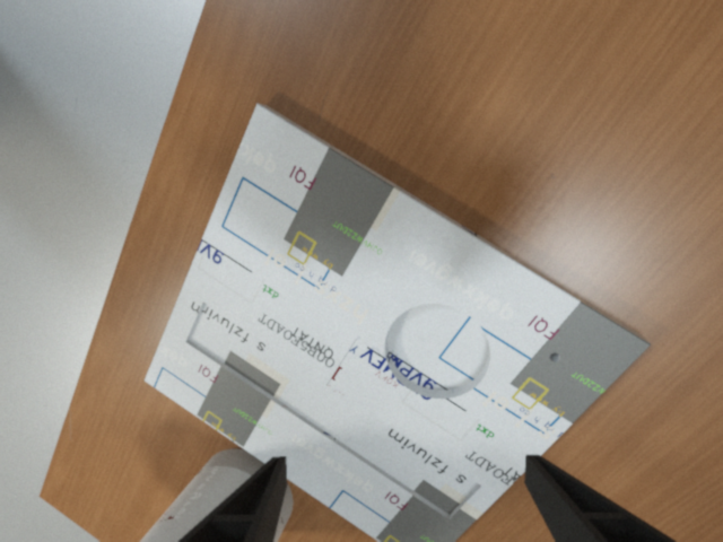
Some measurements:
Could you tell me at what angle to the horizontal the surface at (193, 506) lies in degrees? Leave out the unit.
90

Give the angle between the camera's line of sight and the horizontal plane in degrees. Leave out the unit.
68

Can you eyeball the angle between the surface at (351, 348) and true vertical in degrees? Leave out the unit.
90

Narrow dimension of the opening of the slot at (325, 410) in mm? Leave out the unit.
29

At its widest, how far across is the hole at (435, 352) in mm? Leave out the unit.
49

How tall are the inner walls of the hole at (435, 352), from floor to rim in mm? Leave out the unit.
8

